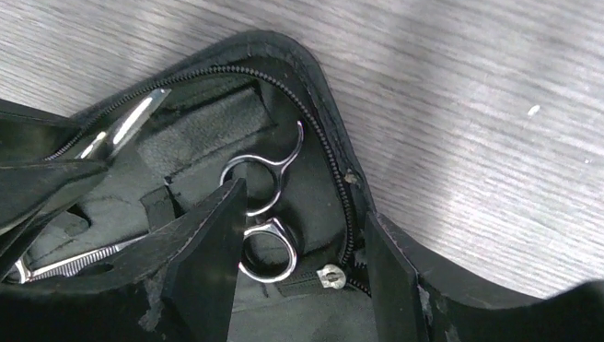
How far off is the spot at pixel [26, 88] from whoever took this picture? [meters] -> approx. 0.177 m
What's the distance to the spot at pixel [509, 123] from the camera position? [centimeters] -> approx. 13.7 cm
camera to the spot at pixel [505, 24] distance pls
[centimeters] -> approx. 12.8 cm
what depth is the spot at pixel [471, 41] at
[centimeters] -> approx. 13.2 cm
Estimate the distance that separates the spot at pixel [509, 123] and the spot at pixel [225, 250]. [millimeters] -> approx. 105 mm
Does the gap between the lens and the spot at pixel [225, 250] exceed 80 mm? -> yes
